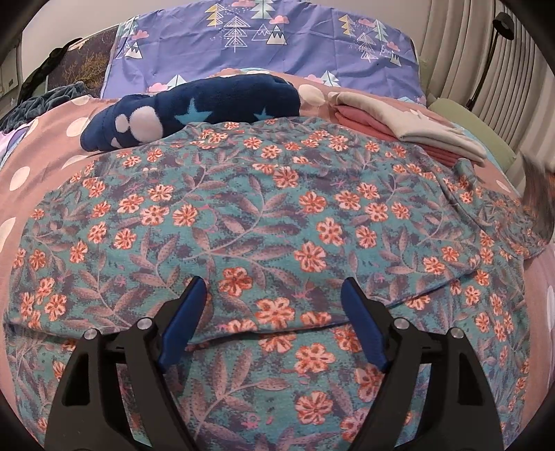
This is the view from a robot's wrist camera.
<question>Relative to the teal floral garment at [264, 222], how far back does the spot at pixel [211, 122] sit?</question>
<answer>11.2 cm</answer>
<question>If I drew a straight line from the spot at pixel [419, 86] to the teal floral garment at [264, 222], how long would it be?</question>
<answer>119.3 cm</answer>
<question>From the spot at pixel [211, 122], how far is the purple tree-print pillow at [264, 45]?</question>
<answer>67.6 cm</answer>
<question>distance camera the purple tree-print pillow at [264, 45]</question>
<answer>60.8 cm</answer>
